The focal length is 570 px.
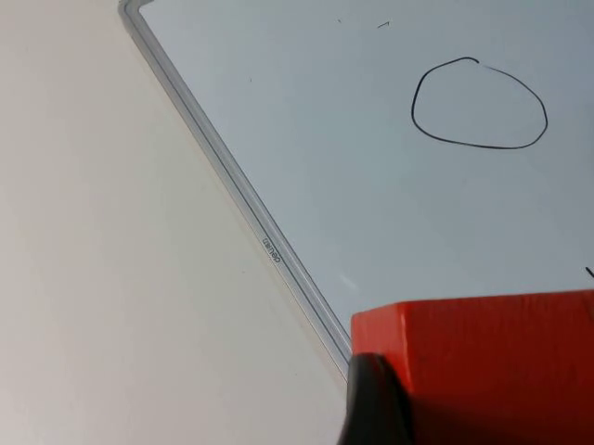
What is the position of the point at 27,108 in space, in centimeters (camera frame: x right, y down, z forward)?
(-23.3, -10.6, 49.1)

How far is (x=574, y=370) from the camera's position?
4.20 inches

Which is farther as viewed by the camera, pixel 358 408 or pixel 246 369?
pixel 246 369

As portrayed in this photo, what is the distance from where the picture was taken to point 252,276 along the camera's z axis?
416mm

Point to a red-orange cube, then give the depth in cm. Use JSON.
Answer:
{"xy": [492, 362], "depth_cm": 10.7}

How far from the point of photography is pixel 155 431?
0.370 metres

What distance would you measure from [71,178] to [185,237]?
0.110 m

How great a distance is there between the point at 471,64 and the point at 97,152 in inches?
12.67

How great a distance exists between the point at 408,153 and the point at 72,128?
279 mm

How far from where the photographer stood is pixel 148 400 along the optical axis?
14.92 inches

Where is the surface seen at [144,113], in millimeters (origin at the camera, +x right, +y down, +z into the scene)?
(-132, -101, 485)

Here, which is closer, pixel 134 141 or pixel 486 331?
pixel 486 331

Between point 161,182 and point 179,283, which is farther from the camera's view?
point 161,182

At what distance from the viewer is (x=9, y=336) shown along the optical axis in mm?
401

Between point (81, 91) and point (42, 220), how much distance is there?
12.6cm

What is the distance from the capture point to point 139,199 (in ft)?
1.469

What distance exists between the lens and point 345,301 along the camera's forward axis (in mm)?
402

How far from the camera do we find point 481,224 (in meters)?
0.424
